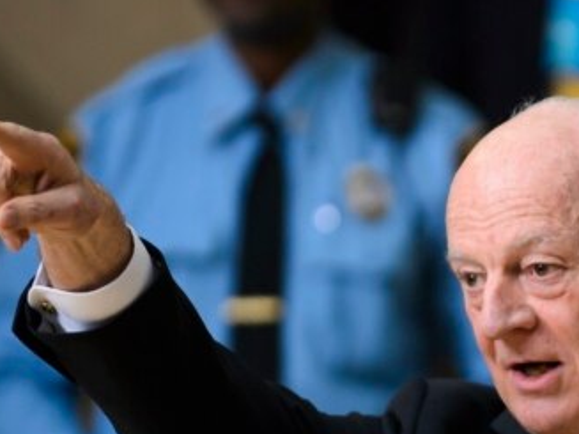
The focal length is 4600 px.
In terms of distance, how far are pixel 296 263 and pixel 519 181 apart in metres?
2.78

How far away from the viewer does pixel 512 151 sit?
461cm

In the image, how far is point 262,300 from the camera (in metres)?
7.24

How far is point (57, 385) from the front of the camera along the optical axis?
291 inches

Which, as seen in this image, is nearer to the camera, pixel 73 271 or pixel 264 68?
pixel 73 271

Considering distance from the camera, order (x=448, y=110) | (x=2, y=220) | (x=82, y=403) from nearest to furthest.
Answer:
(x=2, y=220) < (x=448, y=110) < (x=82, y=403)

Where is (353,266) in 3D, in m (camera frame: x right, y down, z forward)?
(0.10, 0.08, 7.28)

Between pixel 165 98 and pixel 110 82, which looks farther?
pixel 110 82

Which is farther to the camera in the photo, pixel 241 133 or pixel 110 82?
pixel 110 82

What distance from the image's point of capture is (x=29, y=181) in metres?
4.15

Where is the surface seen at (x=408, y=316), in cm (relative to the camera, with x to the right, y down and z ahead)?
(19, 16, 729)

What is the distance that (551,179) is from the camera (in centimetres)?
455

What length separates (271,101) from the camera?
7.61 metres

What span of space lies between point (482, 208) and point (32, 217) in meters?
0.66

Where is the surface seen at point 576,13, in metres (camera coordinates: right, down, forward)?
(0.50, -0.36, 8.07)

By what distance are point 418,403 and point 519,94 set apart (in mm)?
3186

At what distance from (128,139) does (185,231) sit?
31cm

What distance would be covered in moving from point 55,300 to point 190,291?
2883mm

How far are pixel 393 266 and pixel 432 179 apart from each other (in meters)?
0.19

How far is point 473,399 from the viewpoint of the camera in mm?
4954

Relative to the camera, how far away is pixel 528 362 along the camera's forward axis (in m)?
4.56

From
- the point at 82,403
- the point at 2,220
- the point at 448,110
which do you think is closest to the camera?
the point at 2,220

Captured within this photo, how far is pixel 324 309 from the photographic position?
723 cm
